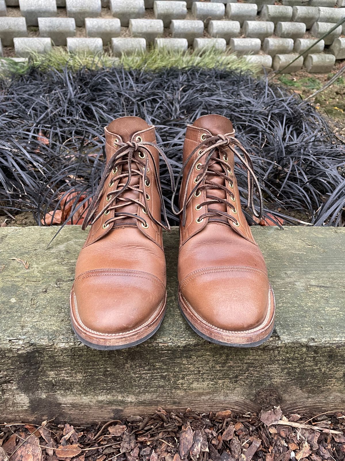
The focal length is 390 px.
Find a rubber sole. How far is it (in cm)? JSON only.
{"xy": [231, 344], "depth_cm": 45.6}
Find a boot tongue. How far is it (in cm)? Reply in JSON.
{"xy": [127, 136], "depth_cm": 57.9}
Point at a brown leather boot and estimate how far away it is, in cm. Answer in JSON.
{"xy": [124, 244], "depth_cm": 51.9}
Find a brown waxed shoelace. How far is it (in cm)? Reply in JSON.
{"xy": [210, 184], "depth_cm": 58.3}
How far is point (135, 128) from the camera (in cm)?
57.8
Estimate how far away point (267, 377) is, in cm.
53.9
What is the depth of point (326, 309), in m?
0.54
